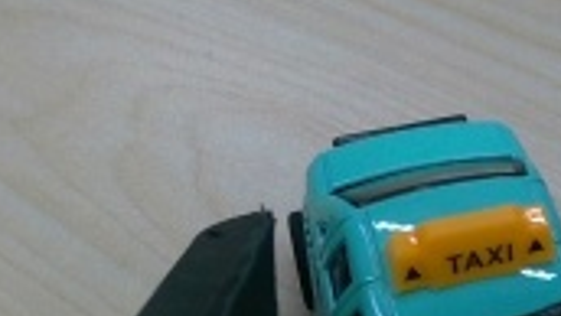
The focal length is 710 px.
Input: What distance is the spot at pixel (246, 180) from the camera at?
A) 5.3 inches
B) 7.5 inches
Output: A) 5.3 inches
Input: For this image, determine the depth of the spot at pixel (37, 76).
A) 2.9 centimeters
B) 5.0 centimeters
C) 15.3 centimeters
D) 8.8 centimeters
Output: C) 15.3 centimeters
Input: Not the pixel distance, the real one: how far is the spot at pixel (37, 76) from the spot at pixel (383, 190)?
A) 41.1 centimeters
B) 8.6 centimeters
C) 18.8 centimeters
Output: B) 8.6 centimeters
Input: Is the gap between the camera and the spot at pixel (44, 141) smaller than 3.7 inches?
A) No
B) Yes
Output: A) No
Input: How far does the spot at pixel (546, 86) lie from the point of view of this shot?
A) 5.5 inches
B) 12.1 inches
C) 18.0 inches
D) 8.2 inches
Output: A) 5.5 inches
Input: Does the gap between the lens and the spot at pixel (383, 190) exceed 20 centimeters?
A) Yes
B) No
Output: B) No
